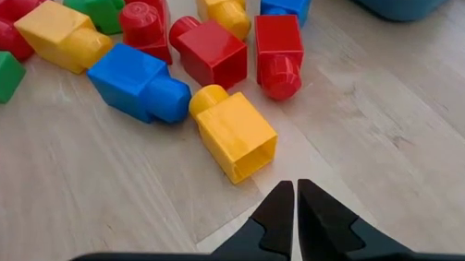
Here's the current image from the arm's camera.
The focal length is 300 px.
Given that the blue block located at (x=137, y=87) won't move, must the yellow block located at (x=56, y=29) go left or right to reach it?
Right.
To head to the yellow block located at (x=56, y=29), should the blue block located at (x=137, y=87) move down or up in the image?
Up.
Is the blue block located at (x=137, y=87) too wide to fit between gripper fingers opened all the way to 60 millimeters? Write 1 for yes and 0 for no.
0
